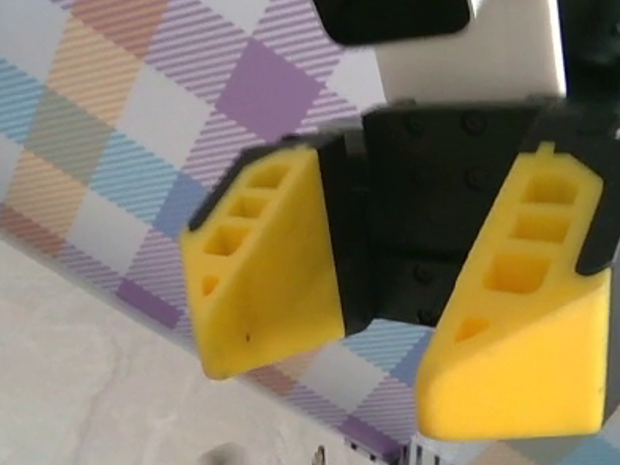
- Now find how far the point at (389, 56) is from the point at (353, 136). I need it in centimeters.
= 2.9
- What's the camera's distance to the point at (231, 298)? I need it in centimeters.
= 13.8
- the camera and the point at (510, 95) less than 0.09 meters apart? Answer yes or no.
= no
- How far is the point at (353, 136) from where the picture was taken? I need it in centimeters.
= 19.3
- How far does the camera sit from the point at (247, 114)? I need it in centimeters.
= 68.0
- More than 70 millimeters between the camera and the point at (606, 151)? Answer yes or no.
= yes
